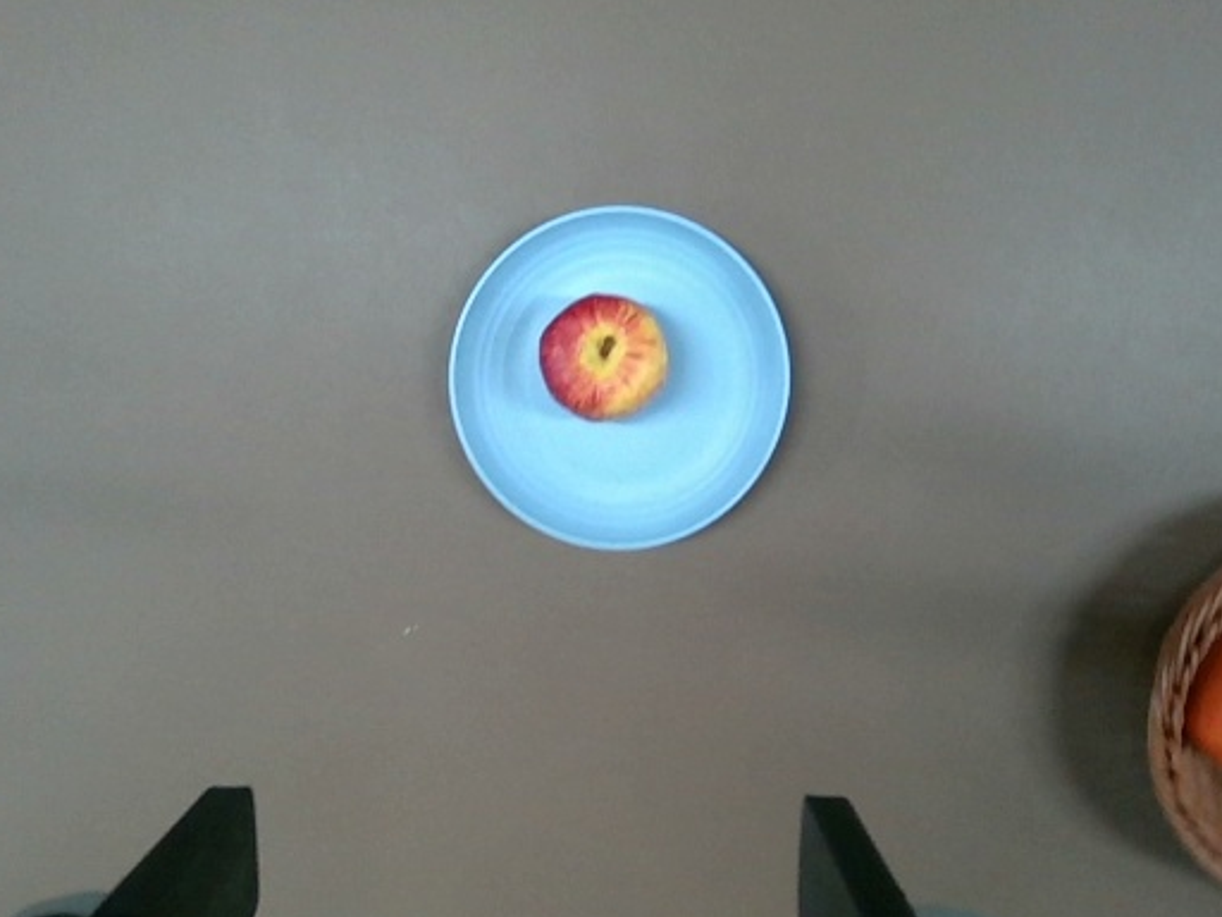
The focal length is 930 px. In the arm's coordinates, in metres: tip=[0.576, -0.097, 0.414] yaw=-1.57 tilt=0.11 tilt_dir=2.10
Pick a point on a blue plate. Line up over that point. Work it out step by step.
Blue plate: at (645, 478)
Where the gripper would land: (631, 507)
Gap right in the image ≈ 0.009 m
Gap up in the image ≈ 0.017 m
Image right, in the arm's axes = (cos(yaw), sin(yaw)) = (cos(-1.57), sin(-1.57)) = (0.001, -1.000)
Image up, in the arm's axes = (-sin(yaw), cos(yaw)) = (1.000, 0.001)
Move = gap right * image right + gap up * image up = 0.009 * (0.001, -1.000) + 0.017 * (1.000, 0.001) = (0.017, -0.009) m
New position = tip + move = (0.576, -0.097) + (0.017, -0.009) = (0.593, -0.106) m
Length of the move = sqrt(0.017^2 + (-0.009)^2) = 0.019 m
Lined up to begin with (within 0.02 m)? 0.019 < 0.02, so yes
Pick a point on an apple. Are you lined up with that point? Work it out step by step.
Apple: at (605, 357)
Where the gripper would land: (631, 507)
Gap right in the image ≈ -0.010 m
Gap up in the image ≈ 0.091 m
Image right, in the arm's axes = (cos(yaw), sin(yaw)) = (cos(-1.57), sin(-1.57)) = (0.001, -1.000)
Image up, in the arm's axes = (-sin(yaw), cos(yaw)) = (1.000, 0.001)
Move = gap right * image right + gap up * image up = -0.010 * (0.001, -1.000) + 0.091 * (1.000, 0.001) = (0.091, 0.010) m
New position = tip + move = (0.576, -0.097) + (0.091, 0.010) = (0.667, -0.087) m
Length of the move = sqrt(0.091^2 + 0.010^2) = 0.092 m
Lined up (within 0.02 m)? 0.092 >= 0.02, so no
